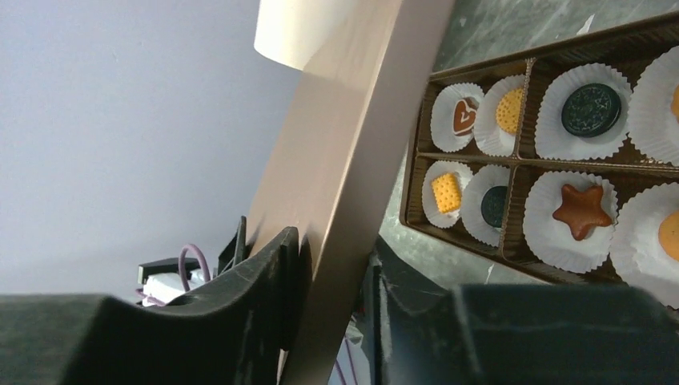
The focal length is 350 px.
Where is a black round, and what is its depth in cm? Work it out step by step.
Position in the image: (591, 109)
Edge pixels: (591, 83), (591, 137)
Size in the image = 137 - 83 = 54 px
Actual size ≈ 4.6 cm
Distance from the camera = focal length × actual size / size in the image = 350 × 4.6 / 54 = 29.8 cm
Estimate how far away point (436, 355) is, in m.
0.052
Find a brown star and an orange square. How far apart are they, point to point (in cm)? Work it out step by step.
Brown star: pixel (582, 210), depth ≈ 30.1 cm
Orange square: pixel (446, 192), depth ≈ 45.1 cm
Gap in the image plane ≈ 7.8 cm
Depth gap = 45.1 - 30.1 = 15.0 cm
Total distance = √(gap in the image plane² + depth gap²) = √(7.8² + 15.0²) = 16.9 cm
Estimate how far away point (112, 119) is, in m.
0.653
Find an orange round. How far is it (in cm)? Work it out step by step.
Position in the image: (509, 110)
Edge pixels: (505, 131), (511, 90)
Size in the image = √((511 - 505)² + (131 - 90)²) = 41 px
Actual size ≈ 4.5 cm
Distance from the camera = focal length × actual size / size in the image = 350 × 4.5 / 41 = 38.4 cm
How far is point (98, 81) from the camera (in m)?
0.623
